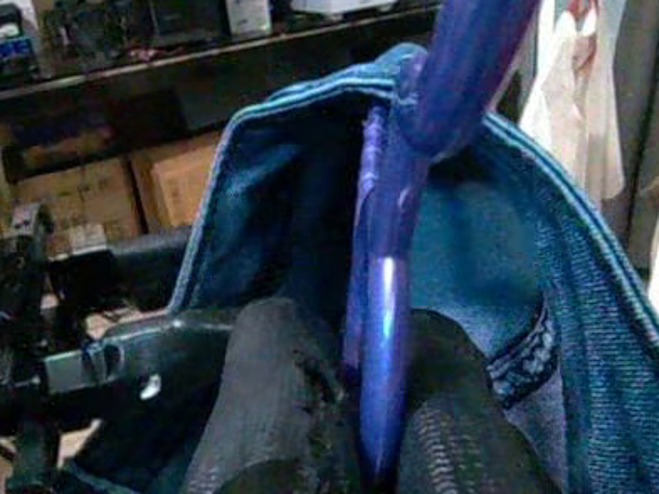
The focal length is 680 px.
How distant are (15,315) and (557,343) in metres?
0.139

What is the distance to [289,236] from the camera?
155mm

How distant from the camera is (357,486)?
6.2cm

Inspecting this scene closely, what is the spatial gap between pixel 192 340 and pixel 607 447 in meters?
0.097

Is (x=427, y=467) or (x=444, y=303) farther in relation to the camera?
(x=444, y=303)

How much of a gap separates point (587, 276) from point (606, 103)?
2.619 ft

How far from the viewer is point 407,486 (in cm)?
6.3

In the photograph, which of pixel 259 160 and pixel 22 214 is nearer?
pixel 259 160

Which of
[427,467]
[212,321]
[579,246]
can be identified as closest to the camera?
[427,467]

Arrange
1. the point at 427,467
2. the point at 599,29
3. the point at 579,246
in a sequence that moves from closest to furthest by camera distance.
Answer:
the point at 427,467
the point at 579,246
the point at 599,29

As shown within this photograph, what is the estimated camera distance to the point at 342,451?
0.207 feet

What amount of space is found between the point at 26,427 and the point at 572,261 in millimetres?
148

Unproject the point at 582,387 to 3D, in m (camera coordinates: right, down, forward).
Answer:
(0.040, 0.022, 0.109)

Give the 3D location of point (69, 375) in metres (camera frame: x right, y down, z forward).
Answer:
(-0.068, 0.034, 0.173)

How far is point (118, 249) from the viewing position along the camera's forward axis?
0.216m

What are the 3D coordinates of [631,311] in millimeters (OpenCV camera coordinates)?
(42, 9, 97)

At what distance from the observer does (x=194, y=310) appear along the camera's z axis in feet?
0.546

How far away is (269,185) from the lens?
5.80 inches

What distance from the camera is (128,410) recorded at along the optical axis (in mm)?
173

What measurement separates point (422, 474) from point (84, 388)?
13.3 centimetres

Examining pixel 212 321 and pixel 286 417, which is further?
pixel 212 321

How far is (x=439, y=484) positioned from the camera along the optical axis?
6.0 cm
